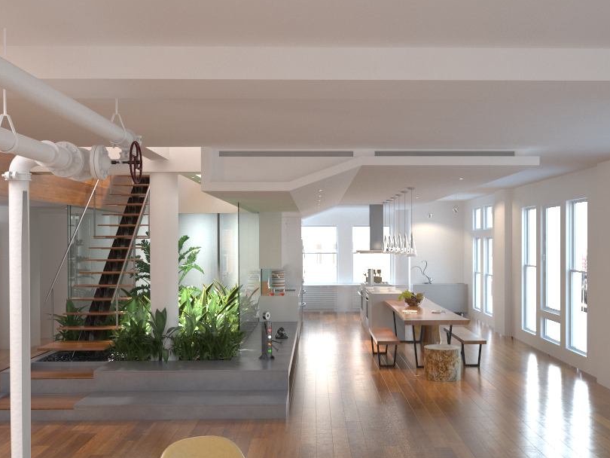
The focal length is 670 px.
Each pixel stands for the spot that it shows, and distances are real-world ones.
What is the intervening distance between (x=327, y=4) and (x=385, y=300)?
911 cm

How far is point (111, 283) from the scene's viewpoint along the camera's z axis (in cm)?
937

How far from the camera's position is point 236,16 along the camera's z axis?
10.3ft

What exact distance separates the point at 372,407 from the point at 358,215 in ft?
32.6

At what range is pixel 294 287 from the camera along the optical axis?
13.7 meters

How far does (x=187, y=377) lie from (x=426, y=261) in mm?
9831

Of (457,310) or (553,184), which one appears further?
(457,310)

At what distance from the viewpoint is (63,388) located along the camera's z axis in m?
7.23

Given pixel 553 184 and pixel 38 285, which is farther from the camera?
pixel 38 285

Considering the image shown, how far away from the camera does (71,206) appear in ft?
31.2

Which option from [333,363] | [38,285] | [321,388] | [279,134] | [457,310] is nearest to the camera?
[279,134]

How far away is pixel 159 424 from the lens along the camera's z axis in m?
6.44

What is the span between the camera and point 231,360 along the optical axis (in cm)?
780

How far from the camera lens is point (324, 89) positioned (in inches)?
150

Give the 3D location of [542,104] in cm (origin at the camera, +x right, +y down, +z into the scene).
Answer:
(165, -86, 459)

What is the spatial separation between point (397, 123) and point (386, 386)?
12.6 ft

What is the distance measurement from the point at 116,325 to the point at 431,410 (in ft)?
13.0

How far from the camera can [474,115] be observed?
5.02 metres

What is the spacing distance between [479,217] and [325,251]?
3984 mm

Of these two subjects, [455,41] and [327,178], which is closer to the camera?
[455,41]

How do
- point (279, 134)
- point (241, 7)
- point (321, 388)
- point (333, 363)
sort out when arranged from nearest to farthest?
point (241, 7) → point (279, 134) → point (321, 388) → point (333, 363)

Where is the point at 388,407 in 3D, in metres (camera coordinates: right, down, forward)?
(0.88, 1.89, 6.97)

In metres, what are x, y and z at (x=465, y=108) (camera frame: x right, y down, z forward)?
(1.15, -0.86, 4.76)
